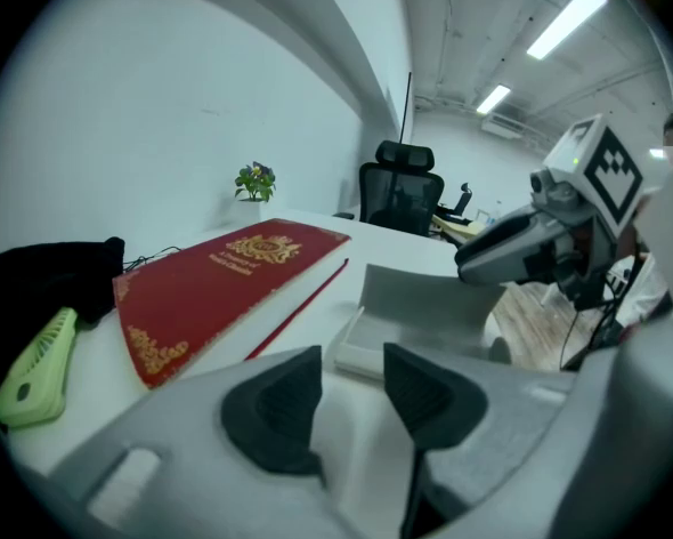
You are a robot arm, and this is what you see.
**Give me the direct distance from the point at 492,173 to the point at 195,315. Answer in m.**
Close to 4.923 m.

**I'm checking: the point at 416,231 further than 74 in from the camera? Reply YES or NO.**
NO

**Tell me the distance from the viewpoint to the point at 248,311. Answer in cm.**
The camera is 11.2 cm from the point at 248,311.

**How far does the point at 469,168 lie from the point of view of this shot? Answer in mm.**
2845 mm from the camera.

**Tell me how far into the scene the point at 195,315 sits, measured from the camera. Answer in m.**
Somewhere near 0.097 m.

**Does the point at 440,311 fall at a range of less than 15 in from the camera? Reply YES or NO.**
YES

